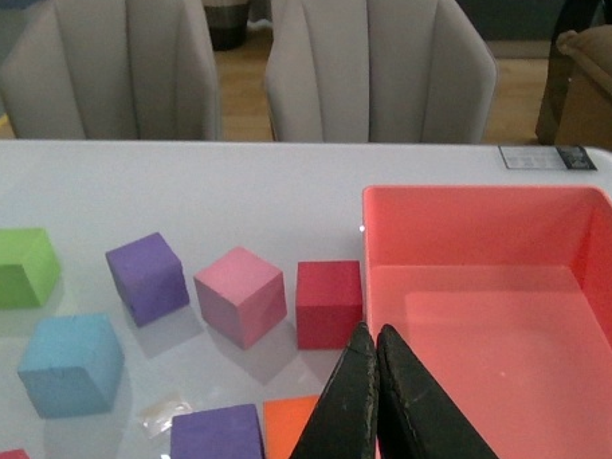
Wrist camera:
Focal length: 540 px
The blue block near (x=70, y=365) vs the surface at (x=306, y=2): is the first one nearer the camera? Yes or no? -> Yes.
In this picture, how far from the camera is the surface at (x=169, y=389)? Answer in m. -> 0.486 metres.
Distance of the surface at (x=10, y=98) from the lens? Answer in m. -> 1.113 metres.
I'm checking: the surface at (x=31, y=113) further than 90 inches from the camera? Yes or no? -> No.
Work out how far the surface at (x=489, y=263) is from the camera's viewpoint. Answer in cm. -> 58.4 centimetres.
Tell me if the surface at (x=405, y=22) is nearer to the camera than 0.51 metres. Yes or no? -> No.
